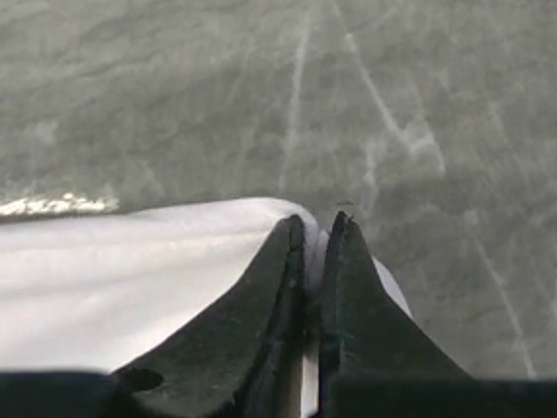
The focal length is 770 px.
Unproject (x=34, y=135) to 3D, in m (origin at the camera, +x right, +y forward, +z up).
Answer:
(-0.078, 0.253, 0.024)

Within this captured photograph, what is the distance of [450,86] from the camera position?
0.248 m

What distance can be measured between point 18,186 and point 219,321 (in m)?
0.176

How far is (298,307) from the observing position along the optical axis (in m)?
0.101

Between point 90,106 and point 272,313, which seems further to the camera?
point 90,106

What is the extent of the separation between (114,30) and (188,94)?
0.032 metres

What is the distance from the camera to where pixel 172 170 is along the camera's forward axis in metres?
0.252

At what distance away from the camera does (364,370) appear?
0.079m

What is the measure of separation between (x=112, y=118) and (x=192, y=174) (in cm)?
3.2

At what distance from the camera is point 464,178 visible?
24.9 cm

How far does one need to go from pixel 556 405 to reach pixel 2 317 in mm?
229

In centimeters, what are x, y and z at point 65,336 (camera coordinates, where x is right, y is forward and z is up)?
(-6.3, 23.8, -3.7)

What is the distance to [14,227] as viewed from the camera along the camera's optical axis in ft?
0.832

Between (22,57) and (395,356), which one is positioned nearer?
(395,356)

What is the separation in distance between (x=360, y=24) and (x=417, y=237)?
2.85 inches

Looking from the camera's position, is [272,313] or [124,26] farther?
[124,26]

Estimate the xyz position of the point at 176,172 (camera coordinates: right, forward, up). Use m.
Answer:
(-0.032, 0.252, 0.012)

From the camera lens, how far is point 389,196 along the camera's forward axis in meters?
0.250

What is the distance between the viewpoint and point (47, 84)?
0.830ft

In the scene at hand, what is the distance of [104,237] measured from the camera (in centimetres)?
24.3

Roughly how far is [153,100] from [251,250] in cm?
6.0
